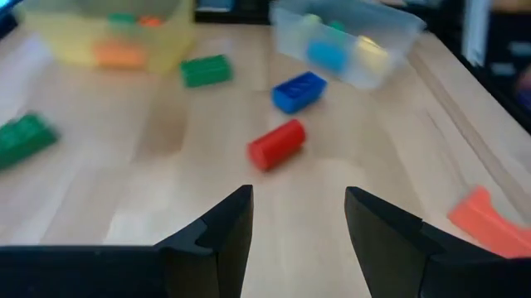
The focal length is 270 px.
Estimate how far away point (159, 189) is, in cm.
24.8
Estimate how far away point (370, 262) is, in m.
0.082
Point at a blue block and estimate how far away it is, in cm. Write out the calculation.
Location: (299, 91)
Edges: (274, 104), (323, 80)
Size in pixels = √((323 - 274)² + (104 - 80)²) = 55 px
True size ≈ 7.1 cm
Depth = focal length × true size / size in pixels = 270 × 7.1 / 55 = 34.9 cm
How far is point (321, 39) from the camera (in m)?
0.361
